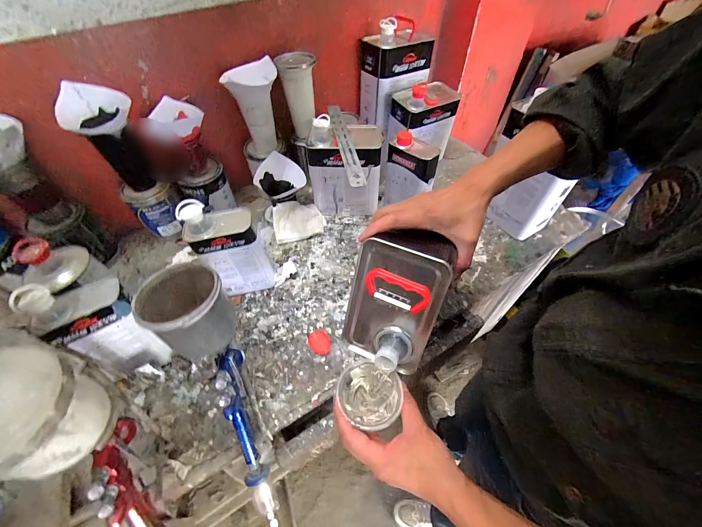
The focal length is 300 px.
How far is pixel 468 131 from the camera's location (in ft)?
3.55

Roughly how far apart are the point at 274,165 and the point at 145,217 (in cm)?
31.2

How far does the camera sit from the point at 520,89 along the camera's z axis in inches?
39.81

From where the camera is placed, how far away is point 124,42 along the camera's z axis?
0.53 meters

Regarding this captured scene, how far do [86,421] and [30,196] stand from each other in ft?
1.66

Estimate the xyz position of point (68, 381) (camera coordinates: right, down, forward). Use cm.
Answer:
(-24.7, 10.3, 25.8)

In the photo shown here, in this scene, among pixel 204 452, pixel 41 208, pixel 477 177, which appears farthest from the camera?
pixel 41 208

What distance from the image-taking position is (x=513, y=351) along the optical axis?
1.387ft

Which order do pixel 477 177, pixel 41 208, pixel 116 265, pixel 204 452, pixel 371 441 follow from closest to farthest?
pixel 371 441 → pixel 477 177 → pixel 204 452 → pixel 41 208 → pixel 116 265

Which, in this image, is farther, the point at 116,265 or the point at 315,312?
the point at 116,265

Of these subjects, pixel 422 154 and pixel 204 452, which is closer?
pixel 204 452

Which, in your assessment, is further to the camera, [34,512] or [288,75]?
[288,75]

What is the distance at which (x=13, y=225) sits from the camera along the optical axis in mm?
544

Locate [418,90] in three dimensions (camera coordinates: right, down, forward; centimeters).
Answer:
(16.9, -43.4, 74.1)

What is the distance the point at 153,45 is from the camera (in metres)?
0.56

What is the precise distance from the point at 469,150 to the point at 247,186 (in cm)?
67.6

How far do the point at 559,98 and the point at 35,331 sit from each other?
73.1 cm

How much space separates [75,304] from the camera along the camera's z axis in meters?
0.42

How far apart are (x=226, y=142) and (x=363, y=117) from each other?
15.25 inches

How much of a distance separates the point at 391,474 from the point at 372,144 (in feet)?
1.91

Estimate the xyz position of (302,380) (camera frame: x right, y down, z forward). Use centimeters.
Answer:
(-8.5, 20.6, 51.9)

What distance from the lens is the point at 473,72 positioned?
89.4 cm

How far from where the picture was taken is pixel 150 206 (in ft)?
2.13
